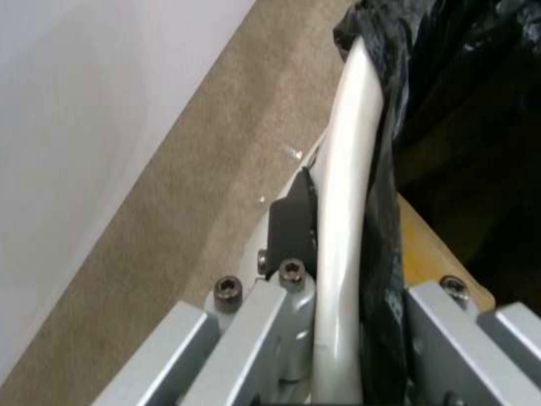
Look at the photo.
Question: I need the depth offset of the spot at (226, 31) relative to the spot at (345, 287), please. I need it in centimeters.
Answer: About 61.1 cm

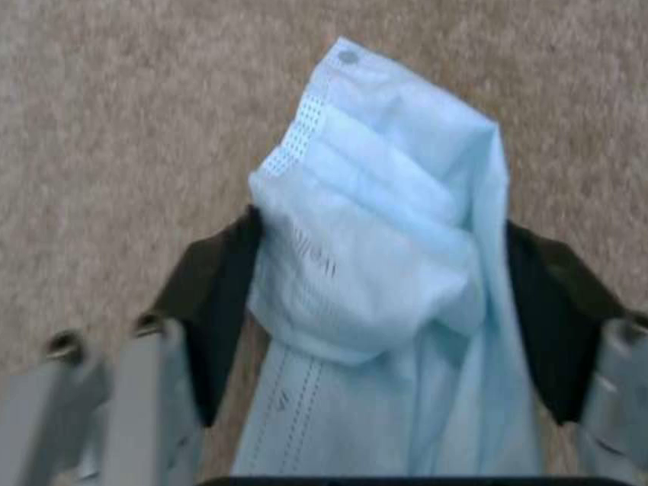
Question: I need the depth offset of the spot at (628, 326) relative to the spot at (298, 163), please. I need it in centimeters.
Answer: About -4.8 cm

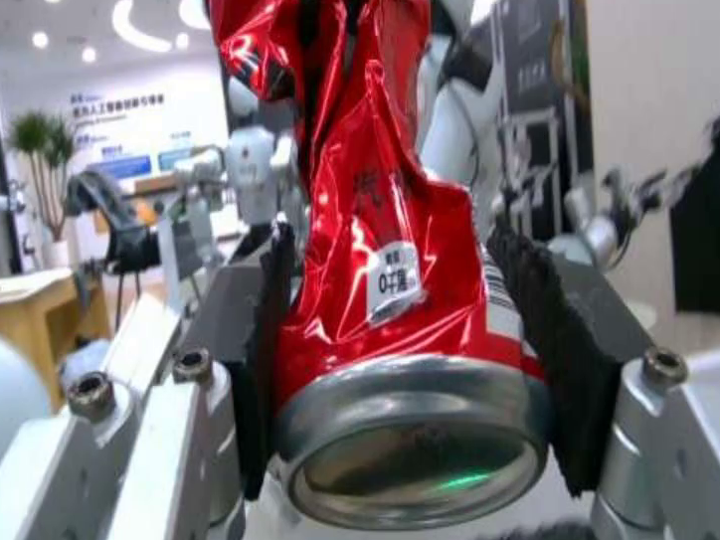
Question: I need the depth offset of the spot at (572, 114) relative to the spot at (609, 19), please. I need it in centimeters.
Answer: About 58.1 cm

